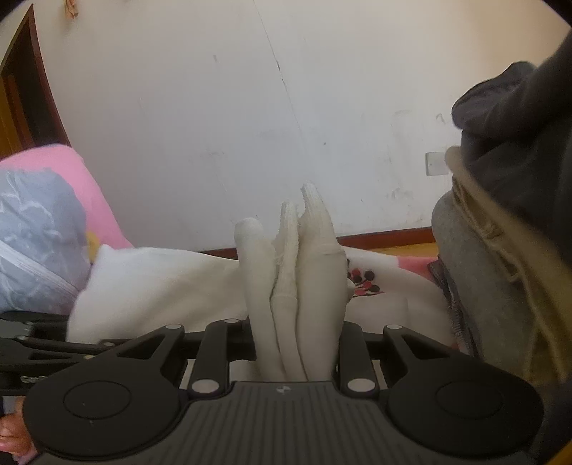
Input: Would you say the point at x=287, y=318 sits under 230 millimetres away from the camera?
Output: yes
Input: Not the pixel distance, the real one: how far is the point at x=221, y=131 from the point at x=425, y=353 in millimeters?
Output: 932 millimetres
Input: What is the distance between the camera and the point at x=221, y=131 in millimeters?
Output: 851 millimetres
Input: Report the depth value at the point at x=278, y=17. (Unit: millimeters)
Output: 603 millimetres
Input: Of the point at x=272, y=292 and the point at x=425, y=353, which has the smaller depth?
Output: the point at x=425, y=353
